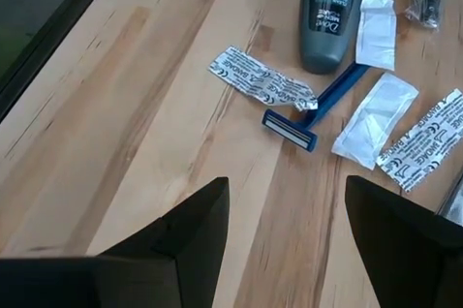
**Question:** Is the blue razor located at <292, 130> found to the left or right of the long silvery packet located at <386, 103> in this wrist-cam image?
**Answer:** left

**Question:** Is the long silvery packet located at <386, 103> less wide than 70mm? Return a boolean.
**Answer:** true

